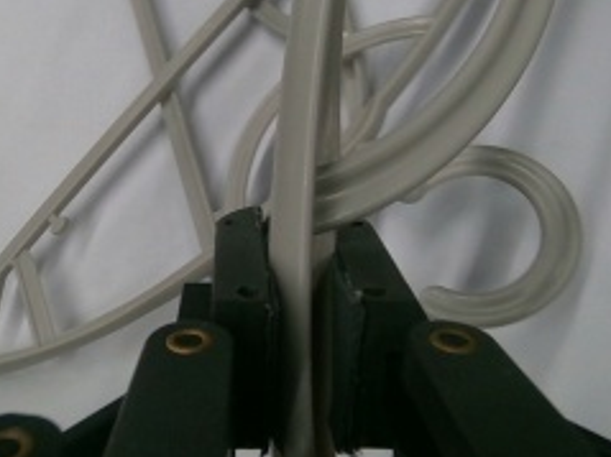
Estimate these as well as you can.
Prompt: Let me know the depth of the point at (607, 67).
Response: 0.224 metres

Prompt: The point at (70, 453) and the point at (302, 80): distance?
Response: 0.063 metres

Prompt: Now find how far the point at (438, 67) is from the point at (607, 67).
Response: 0.061 metres

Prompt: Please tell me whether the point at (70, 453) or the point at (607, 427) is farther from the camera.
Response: the point at (607, 427)

